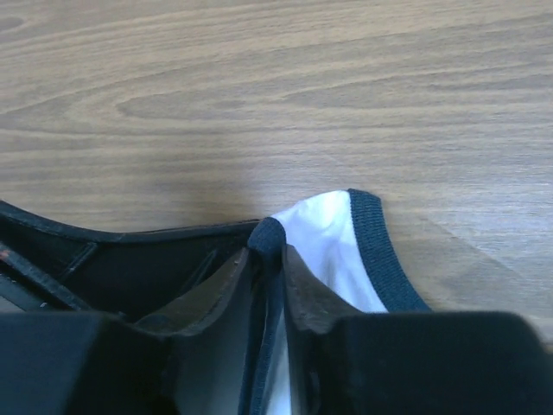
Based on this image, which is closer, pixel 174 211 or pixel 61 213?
pixel 174 211

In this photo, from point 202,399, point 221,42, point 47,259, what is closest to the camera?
point 202,399

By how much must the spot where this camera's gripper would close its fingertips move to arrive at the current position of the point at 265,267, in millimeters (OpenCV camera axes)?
(0, 7, 5)

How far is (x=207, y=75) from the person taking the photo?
0.667ft

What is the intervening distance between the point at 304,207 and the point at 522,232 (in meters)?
0.102

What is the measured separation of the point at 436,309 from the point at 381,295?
0.031m

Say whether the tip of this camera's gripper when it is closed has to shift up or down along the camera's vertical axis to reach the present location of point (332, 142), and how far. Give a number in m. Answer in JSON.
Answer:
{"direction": "up", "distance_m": 0.055}

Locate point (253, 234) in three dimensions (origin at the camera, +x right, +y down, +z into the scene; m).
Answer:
(-0.011, 0.011, 0.150)

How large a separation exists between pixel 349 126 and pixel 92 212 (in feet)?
0.571

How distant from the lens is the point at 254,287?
15.1 centimetres

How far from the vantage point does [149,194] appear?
0.214 m

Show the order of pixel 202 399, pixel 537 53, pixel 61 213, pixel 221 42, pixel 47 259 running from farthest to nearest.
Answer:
pixel 61 213 > pixel 221 42 > pixel 537 53 > pixel 47 259 > pixel 202 399

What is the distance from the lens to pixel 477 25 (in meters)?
0.163

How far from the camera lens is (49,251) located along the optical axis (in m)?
0.108

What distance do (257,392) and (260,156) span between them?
12.8 cm

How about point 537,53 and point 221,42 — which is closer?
point 537,53

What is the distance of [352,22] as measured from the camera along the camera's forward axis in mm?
180

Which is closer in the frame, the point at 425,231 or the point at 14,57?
the point at 425,231

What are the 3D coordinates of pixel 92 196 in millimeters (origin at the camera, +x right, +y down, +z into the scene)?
(-124, -9, 227)

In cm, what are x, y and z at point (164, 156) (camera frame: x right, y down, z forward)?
(-7.0, -3.3, 21.1)

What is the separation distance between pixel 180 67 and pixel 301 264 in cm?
15.4

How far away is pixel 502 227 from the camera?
15.9 centimetres

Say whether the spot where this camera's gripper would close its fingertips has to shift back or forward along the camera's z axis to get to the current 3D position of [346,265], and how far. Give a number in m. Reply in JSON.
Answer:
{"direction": "forward", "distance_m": 0.019}

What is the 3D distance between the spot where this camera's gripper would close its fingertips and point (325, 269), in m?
0.038

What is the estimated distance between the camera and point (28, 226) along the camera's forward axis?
99 mm

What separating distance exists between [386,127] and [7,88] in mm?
271

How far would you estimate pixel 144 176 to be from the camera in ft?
0.706
